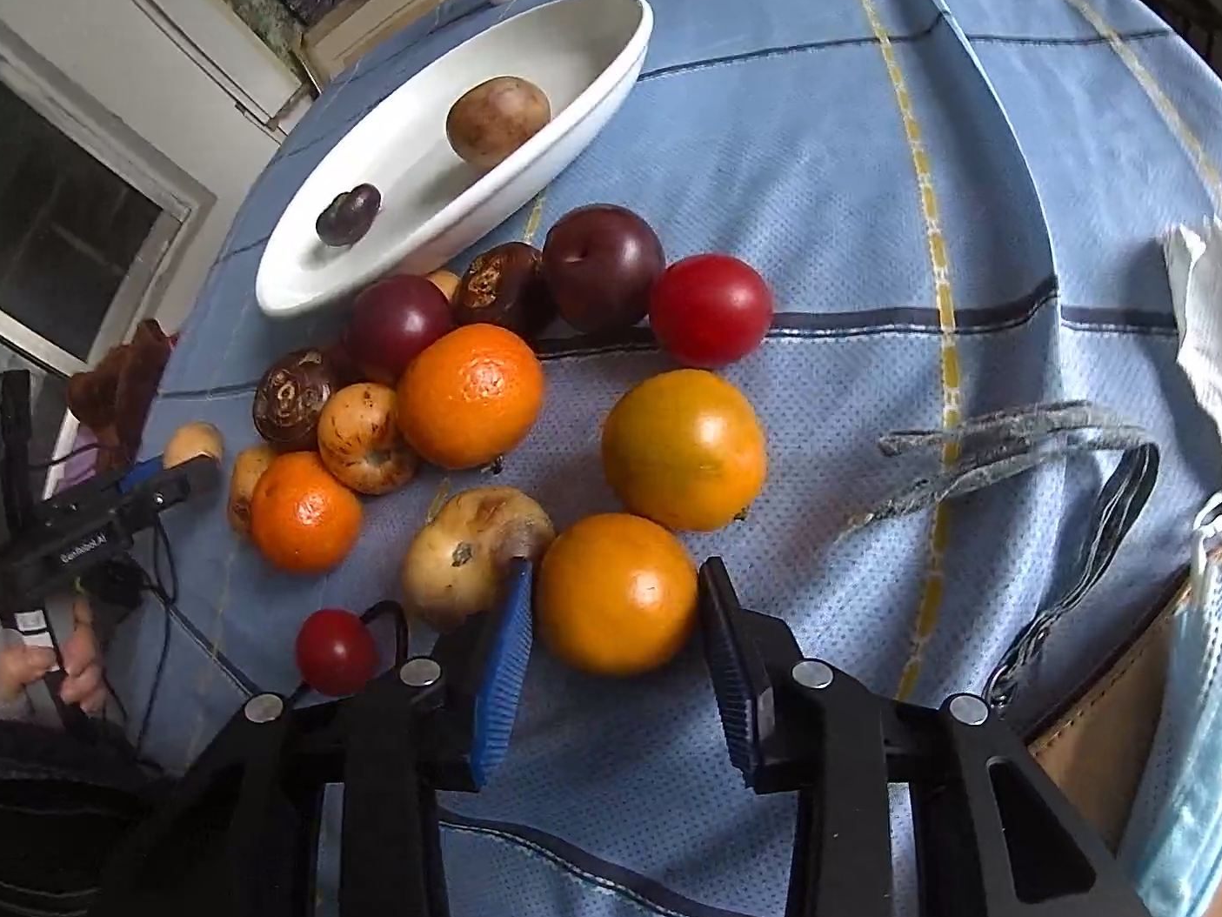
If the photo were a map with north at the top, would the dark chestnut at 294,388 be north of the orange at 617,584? Yes
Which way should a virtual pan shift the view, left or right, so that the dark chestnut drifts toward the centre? Left
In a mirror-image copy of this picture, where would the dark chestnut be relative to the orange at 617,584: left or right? Right
